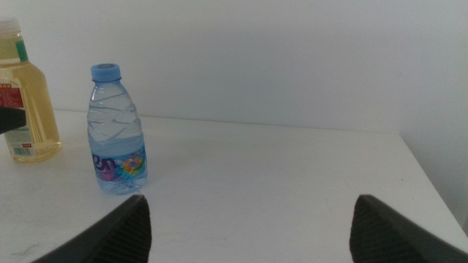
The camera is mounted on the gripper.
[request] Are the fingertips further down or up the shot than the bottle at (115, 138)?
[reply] down
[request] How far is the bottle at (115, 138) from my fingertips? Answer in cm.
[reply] 32.0
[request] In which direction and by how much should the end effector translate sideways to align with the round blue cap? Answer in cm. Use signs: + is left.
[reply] 15.5
